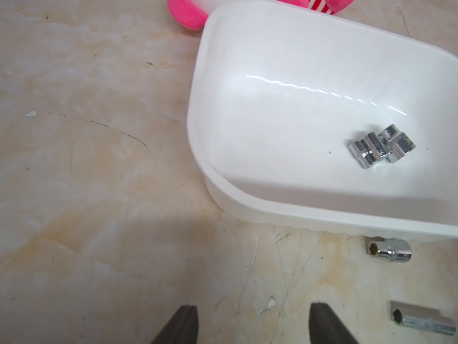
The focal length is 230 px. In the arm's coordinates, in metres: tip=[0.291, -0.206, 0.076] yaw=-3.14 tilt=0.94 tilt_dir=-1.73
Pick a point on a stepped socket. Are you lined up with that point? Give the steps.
Stepped socket: at (389, 250)
Going straight down, the gripper lands at: (229, 312)
Offset right in the picture: about 0.121 m
Offset up in the picture: about 0.040 m
Picture right, in the arm's axes = (cos(yaw), sin(yaw)) = (cos(-3.14), sin(-3.14)) = (-1.000, -0.002)
Picture up, in the arm's axes = (-sin(yaw), cos(yaw)) = (0.002, -1.000)
Move = offset right * picture right + offset up * picture up = 0.121 * (-1.000, -0.002) + 0.040 * (0.002, -1.000) = (-0.121, -0.040) m
New position = tip + move = (0.291, -0.206) + (-0.121, -0.040) = (0.170, -0.246) m
Distance to move = sqrt((-0.121)^2 + (-0.040)^2) = 0.127 m
Lined up (within 0.02 m)? 0.127 >= 0.02, so no
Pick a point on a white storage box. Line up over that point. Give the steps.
White storage box: at (275, 114)
Going straight down, the gripper lands at: (229, 312)
Offset right in the picture: about 0.036 m
Offset up in the picture: about 0.157 m
Picture right, in the arm's axes = (cos(yaw), sin(yaw)) = (cos(-3.14), sin(-3.14)) = (-1.000, -0.002)
Picture up, in the arm's axes = (-sin(yaw), cos(yaw)) = (0.002, -1.000)
Move = offset right * picture right + offset up * picture up = 0.036 * (-1.000, -0.002) + 0.157 * (0.002, -1.000) = (-0.036, -0.157) m
New position = tip + move = (0.291, -0.206) + (-0.036, -0.157) = (0.255, -0.363) m
Distance to move = sqrt((-0.036)^2 + (-0.157)^2) = 0.161 m
Lined up before the move (within 0.02 m)? 0.161 >= 0.02, so no
